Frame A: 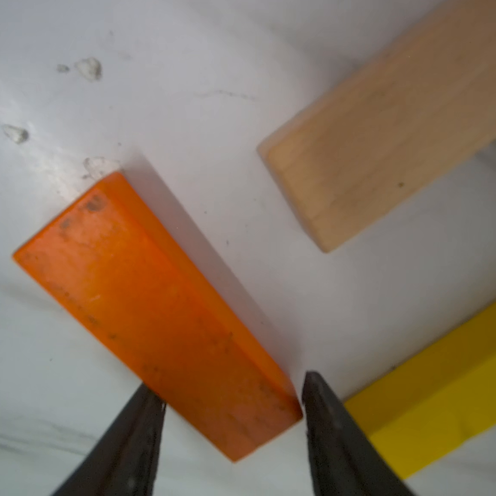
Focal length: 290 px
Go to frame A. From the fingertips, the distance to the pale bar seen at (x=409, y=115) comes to 0.09 m.
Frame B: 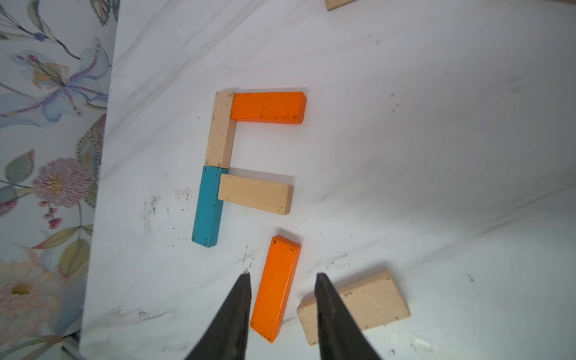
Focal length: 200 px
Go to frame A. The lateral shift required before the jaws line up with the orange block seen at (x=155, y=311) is 0.02 m left.
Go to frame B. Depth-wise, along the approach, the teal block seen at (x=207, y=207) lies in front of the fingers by 0.14 m.
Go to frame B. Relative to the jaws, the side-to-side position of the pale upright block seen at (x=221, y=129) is 0.08 m left.
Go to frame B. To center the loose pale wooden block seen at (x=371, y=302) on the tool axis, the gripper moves 0.07 m right and 0.07 m down.
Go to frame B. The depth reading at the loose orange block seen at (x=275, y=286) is 0.20 m.
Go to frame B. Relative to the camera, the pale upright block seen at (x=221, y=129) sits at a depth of 0.25 m.
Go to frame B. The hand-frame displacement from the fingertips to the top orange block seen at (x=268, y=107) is 0.02 m left, 0.05 m up and 0.16 m forward.
